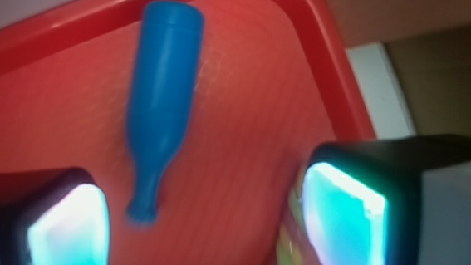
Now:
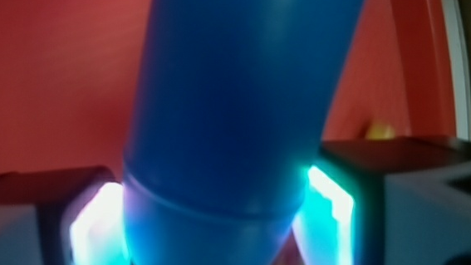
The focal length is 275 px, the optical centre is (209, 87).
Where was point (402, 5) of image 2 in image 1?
[315, 59]
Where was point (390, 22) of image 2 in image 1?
[309, 74]
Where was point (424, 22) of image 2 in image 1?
[334, 72]
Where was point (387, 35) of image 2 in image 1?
[308, 84]
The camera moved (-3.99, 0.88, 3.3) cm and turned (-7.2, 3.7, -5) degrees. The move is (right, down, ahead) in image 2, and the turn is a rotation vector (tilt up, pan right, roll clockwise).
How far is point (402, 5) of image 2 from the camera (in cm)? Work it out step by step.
In image 1: (315, 59)
Lens distortion: too large to triangulate
Depth ~ 12.7 cm
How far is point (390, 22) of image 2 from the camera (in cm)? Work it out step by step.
In image 1: (309, 74)
Lens distortion: too large to triangulate
Depth ~ 13.3 cm
